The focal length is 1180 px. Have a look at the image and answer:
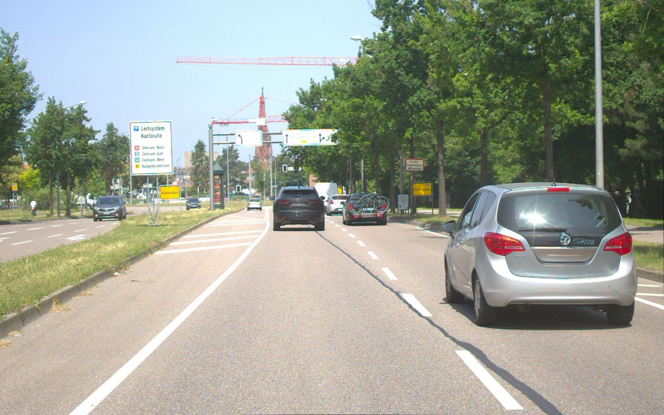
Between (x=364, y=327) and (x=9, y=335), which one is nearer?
(x=9, y=335)

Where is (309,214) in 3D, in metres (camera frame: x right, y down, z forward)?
(-0.73, 0.39, 42.61)

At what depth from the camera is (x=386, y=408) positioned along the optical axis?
26.9 feet

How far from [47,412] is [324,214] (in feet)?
115

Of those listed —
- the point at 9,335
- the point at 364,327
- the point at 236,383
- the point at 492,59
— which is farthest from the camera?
the point at 492,59

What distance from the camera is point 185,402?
27.7 feet

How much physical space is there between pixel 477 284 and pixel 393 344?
2494mm

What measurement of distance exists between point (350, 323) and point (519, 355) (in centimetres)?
289

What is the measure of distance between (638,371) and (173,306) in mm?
7037

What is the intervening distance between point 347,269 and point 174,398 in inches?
537

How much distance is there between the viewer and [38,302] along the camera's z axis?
45.6ft

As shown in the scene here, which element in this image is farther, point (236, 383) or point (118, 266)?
point (118, 266)

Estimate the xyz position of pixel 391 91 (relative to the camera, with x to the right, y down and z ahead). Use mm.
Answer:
(2854, -5172, 55078)

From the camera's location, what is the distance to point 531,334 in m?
12.4

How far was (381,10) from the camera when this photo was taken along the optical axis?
52.8 meters

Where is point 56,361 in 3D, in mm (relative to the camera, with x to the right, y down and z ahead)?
(-2414, 1387, 10453)

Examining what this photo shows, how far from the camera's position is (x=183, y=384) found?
9.24 m

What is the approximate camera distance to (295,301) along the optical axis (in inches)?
632

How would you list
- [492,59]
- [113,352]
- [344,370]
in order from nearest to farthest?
[344,370]
[113,352]
[492,59]

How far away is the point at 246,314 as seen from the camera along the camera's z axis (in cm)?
1425

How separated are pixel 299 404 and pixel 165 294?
28.9 feet

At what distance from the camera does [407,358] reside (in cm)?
1066

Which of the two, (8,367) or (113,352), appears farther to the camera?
(113,352)
